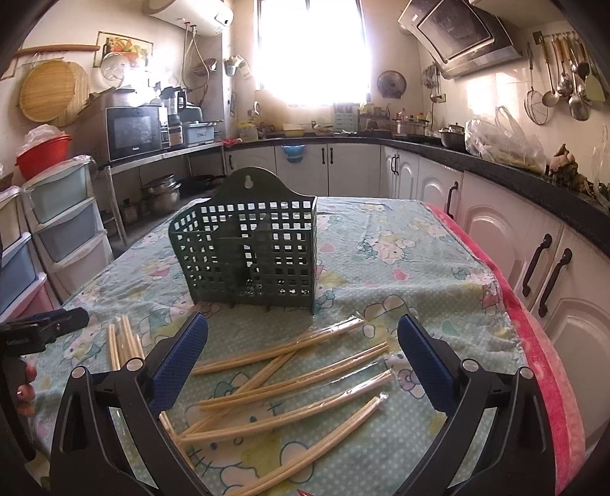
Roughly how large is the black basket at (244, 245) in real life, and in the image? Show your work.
True span ≈ 17.5 cm
Edge pixels: (239, 302), (247, 167)
Span in the image = sqrt((247 - 239)^2 + (302 - 167)^2) = 135 px
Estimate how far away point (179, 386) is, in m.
0.072
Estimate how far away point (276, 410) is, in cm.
16.6
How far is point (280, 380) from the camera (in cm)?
19.4
